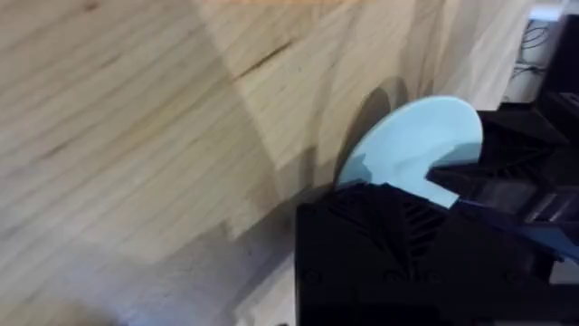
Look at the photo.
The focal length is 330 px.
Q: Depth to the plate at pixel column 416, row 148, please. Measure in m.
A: Roughly 0.200m
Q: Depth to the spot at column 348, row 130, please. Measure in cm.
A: Roughly 17.1cm
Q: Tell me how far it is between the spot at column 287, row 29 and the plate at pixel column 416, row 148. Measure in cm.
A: Roughly 12.1cm
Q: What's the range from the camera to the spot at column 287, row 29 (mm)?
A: Roughly 117mm
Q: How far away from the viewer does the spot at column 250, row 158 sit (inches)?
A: Roughly 4.9in
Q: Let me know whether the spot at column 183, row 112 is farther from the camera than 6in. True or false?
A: False
